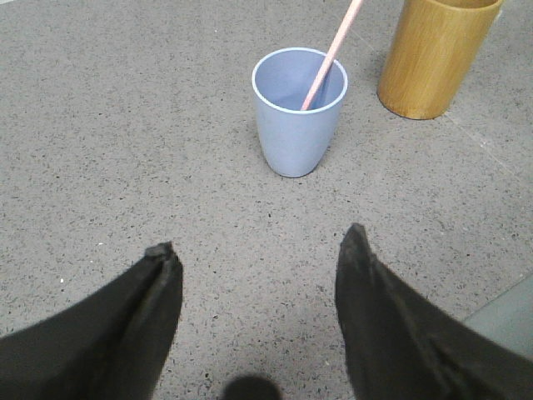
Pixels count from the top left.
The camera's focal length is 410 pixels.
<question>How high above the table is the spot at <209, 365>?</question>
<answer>Its height is 0.0 inches.</answer>
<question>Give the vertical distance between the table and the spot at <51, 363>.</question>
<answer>Its height is 10.4 inches.</answer>
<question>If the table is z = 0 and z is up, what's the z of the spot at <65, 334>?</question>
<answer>It's 10.1 inches up.</answer>
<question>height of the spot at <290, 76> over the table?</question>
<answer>It's 3.2 inches up.</answer>
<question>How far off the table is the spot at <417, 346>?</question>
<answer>It's 9.9 inches up.</answer>
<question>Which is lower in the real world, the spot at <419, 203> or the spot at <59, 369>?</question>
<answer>It's the spot at <419, 203>.</answer>
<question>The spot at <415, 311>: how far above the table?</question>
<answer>It's 9.8 inches up.</answer>
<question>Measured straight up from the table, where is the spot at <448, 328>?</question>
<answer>It's 9.9 inches up.</answer>
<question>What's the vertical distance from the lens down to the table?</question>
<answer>It's 13.0 inches up.</answer>
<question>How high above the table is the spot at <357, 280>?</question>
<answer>Its height is 9.0 inches.</answer>
